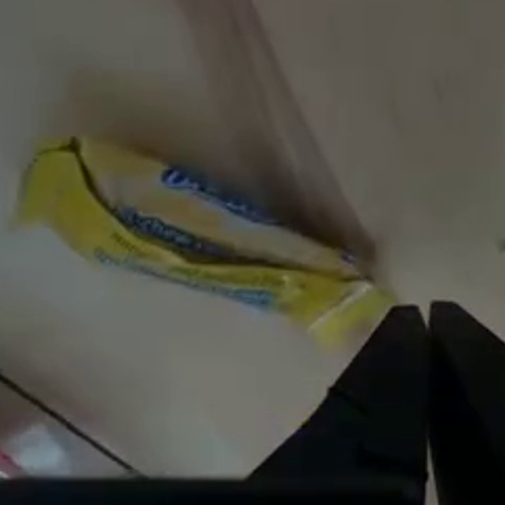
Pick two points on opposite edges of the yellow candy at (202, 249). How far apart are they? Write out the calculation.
Real span ≈ 1.6 cm
Endpoints: (190, 285), (225, 189)
Span in the image = √((225 - 190)² + (285 - 189)²) = 102 px
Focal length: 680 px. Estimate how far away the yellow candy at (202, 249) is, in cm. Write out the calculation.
Depth = focal length · real span / span in the image = 680 · 1.6 / 102 = 10.7 cm
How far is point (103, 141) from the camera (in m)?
0.10
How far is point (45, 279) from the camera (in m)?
0.13
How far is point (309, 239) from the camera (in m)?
0.11
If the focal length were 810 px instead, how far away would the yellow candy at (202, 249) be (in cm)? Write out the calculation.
Depth = focal length · real span / span in the image = 810 · 1.6 / 102 = 12.7 cm
